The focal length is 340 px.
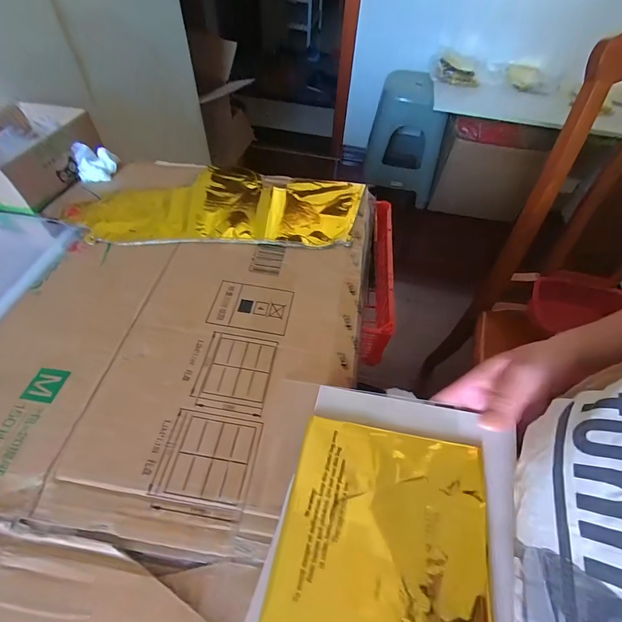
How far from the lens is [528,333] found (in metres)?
0.94

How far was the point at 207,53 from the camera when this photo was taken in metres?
1.30

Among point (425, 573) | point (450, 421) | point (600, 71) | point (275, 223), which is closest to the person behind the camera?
point (425, 573)

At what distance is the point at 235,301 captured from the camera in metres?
0.40

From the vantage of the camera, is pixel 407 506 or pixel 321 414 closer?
pixel 407 506

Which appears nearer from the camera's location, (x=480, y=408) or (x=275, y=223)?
(x=480, y=408)

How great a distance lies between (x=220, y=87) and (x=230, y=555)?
1628mm

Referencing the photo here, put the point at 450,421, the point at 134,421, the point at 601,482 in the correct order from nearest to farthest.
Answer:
the point at 601,482
the point at 450,421
the point at 134,421

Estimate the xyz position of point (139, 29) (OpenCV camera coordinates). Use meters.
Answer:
(-0.503, -0.826, 0.991)

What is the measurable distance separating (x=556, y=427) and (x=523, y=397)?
4.2 centimetres

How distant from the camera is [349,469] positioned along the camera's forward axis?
0.875ft

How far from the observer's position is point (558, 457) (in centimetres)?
18.8

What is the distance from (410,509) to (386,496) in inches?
0.70

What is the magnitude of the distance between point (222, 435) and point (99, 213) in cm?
37.0

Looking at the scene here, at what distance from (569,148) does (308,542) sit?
84.8cm

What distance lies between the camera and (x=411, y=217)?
5.114ft

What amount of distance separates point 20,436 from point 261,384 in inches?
8.43

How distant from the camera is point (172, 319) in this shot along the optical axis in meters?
0.38

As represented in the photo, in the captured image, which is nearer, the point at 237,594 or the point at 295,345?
the point at 237,594

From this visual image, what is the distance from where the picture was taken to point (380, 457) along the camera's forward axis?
10.56 inches

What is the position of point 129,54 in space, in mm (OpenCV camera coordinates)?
(-576, -813, 1072)

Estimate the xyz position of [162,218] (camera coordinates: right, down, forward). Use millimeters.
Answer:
(-211, -131, 479)

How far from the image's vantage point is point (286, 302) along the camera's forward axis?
1.335ft
